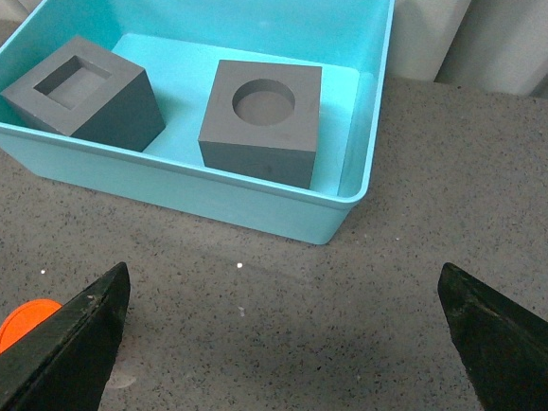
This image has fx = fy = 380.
Q1. Quick check: the square-recess cube near (84, 93) or the blue box near (174, 15), which is closer to the claw?
A1. the square-recess cube

